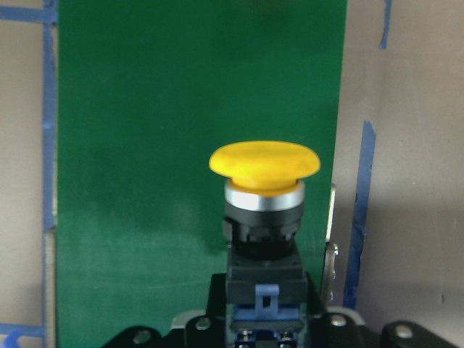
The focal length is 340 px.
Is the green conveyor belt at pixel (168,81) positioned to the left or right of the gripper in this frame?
left
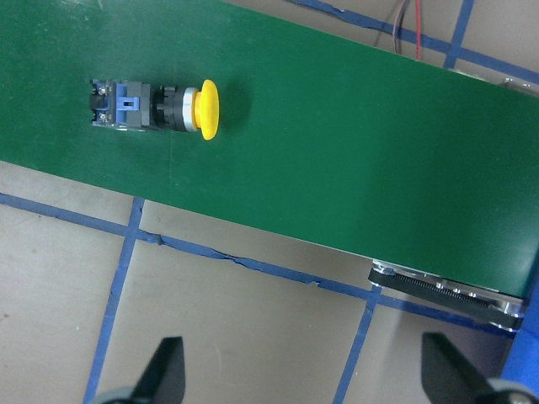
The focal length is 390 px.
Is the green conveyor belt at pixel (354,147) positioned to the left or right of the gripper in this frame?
right
